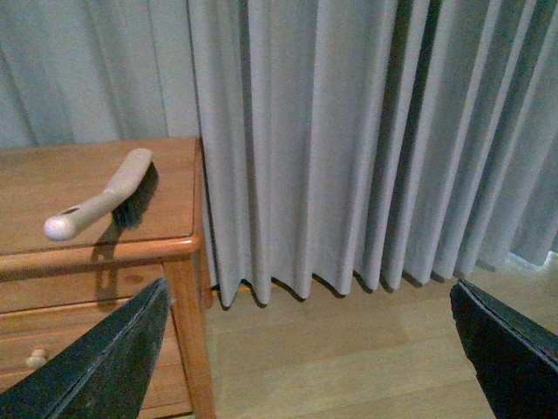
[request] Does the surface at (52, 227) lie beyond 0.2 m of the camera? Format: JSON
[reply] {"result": true}
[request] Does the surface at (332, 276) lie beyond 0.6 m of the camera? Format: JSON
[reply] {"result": true}
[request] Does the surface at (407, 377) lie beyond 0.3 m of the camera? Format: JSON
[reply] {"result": true}
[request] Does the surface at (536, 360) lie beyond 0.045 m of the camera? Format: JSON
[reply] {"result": true}
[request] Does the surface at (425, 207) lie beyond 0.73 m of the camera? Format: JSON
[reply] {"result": true}
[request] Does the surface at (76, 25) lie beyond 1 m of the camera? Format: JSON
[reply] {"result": false}
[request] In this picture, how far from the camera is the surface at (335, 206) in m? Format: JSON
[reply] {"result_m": 0.954}
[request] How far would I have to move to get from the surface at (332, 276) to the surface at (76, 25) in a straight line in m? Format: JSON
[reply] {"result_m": 0.885}
